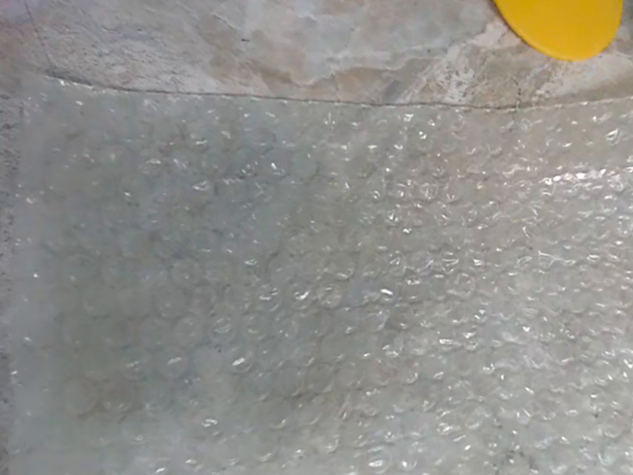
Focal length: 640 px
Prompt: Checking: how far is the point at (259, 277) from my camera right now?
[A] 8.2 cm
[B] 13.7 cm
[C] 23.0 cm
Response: C

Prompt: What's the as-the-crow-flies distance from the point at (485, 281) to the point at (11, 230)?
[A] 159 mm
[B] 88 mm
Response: A

